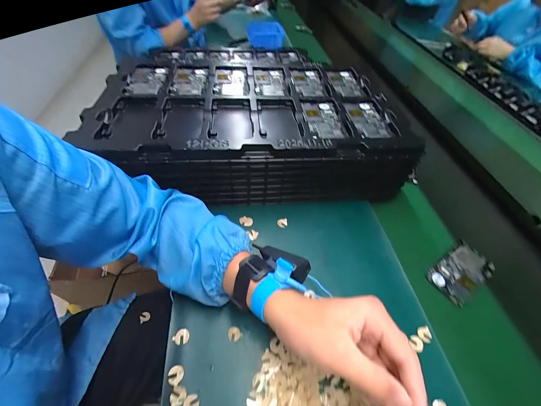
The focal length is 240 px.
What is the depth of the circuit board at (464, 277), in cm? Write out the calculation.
Opposite edges: (440, 292), (479, 253)
Actual size ~ 9.3 cm
Size in pixels = sqrt((479 - 440)**2 + (292 - 253)**2) = 55 px
Depth = focal length * actual size / size in pixels = 240 * 9.3 / 55 = 40.6 cm
